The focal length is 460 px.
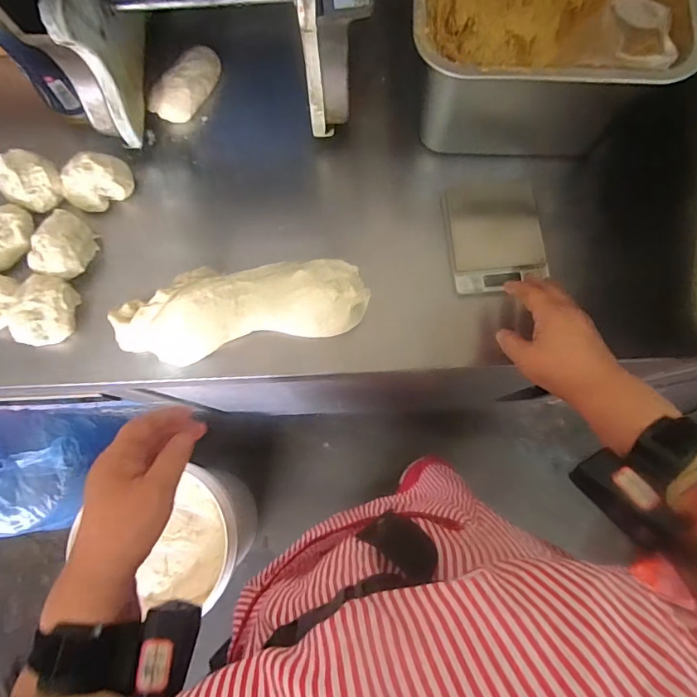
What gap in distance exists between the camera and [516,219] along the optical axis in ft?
1.69

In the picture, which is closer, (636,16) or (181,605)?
(181,605)

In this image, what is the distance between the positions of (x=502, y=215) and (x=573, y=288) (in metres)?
0.19

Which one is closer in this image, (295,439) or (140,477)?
(140,477)

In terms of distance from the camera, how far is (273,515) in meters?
1.21

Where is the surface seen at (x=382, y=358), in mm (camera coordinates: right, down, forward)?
(66, 19, 893)

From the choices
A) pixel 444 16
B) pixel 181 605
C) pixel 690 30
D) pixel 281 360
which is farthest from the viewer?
pixel 281 360

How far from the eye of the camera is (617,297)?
1.988ft

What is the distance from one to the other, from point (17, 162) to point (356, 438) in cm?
96.9

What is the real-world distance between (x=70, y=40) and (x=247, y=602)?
1.691 feet

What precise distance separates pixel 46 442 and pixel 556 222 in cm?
98.2

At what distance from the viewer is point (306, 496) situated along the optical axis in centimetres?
123.8

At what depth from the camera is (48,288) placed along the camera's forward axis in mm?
491

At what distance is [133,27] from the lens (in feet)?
1.70

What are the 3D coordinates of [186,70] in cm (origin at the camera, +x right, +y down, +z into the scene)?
(-19.3, -33.3, 55.3)

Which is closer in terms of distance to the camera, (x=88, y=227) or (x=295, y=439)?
(x=88, y=227)

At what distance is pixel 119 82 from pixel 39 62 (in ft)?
0.26

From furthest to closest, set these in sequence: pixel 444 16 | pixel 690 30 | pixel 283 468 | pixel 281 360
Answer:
1. pixel 283 468
2. pixel 281 360
3. pixel 444 16
4. pixel 690 30

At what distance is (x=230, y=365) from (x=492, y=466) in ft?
2.70

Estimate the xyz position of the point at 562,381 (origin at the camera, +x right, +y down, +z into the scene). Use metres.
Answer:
(0.177, 0.027, 0.383)

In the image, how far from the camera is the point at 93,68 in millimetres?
456

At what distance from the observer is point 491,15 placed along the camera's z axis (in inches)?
20.45

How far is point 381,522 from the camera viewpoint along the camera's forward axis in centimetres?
32.2
